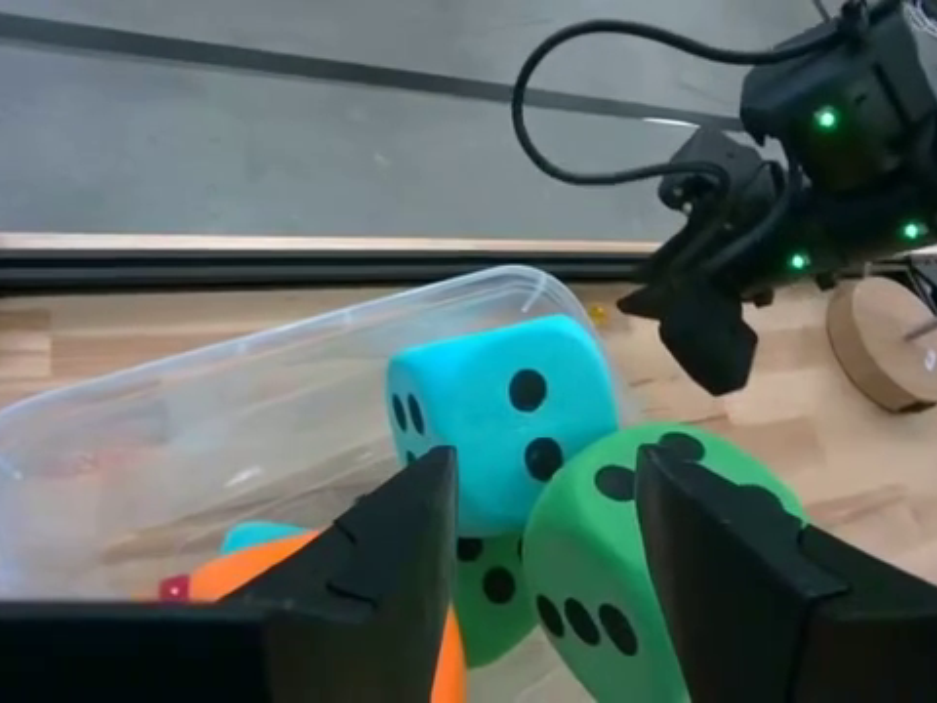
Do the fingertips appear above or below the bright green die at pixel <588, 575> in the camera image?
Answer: Above.
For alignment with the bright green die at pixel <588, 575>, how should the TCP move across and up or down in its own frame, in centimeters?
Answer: Right by 2.0 centimeters / down by 8.0 centimeters.
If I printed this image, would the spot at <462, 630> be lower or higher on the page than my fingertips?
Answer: Lower.
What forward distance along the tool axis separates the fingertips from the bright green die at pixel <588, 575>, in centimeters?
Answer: 7.1 centimeters.
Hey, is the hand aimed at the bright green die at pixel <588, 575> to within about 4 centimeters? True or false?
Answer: False.
